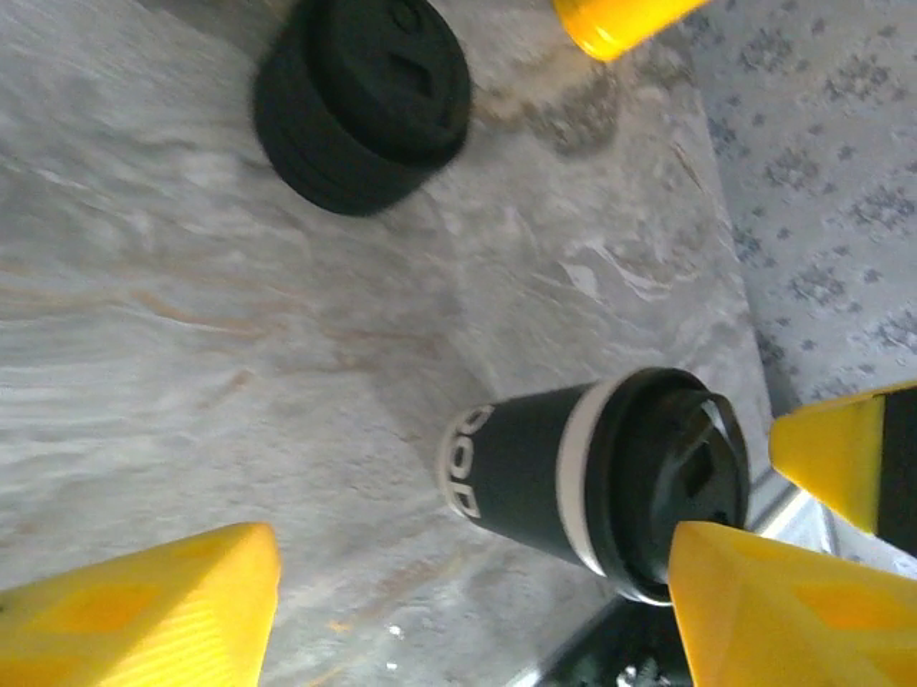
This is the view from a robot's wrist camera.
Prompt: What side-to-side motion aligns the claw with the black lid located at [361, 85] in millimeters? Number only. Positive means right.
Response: -42

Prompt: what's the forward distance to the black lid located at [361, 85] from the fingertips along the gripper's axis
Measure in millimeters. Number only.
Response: 159

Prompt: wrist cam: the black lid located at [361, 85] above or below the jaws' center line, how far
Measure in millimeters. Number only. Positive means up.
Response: 69

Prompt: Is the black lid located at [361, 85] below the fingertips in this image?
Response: no

